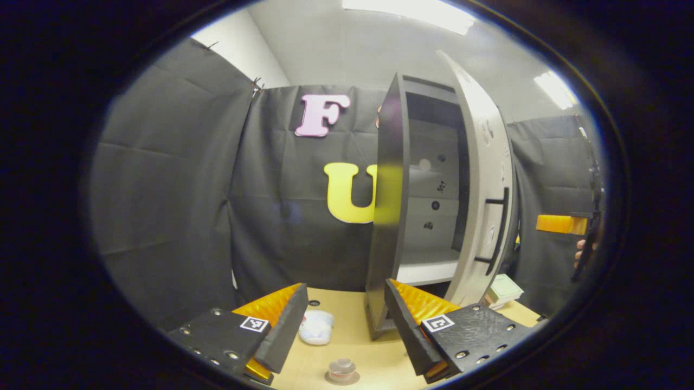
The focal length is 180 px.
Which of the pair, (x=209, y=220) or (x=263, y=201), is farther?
(x=263, y=201)

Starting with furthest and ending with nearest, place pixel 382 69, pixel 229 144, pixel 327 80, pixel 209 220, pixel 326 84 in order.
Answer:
pixel 327 80
pixel 382 69
pixel 326 84
pixel 229 144
pixel 209 220

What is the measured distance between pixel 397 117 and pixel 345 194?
50.3cm

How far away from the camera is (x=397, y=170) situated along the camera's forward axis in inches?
16.95

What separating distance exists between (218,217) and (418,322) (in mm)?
915

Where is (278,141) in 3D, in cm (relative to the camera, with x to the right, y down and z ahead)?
(-35.8, -34.8, 83.7)

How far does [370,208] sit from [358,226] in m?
0.115

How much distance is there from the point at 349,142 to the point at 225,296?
1.160 meters

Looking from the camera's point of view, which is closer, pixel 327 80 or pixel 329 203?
pixel 329 203

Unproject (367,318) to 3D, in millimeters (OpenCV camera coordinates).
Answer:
(98, 600, 583)

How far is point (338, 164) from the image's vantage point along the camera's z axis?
0.846 meters

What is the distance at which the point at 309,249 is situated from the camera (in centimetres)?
83.0

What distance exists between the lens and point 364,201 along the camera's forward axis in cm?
84.8

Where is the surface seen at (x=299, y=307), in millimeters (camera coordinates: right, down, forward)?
(-38, 101, 112)

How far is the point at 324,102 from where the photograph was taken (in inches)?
33.87

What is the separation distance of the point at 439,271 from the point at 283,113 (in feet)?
3.636

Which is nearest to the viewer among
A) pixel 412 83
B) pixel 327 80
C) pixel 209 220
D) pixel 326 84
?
pixel 412 83

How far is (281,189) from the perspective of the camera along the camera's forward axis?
0.827 meters

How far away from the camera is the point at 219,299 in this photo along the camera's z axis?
1.826ft

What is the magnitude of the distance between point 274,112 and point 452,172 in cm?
101.3

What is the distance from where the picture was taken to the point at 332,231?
0.832 m

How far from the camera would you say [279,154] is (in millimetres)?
835
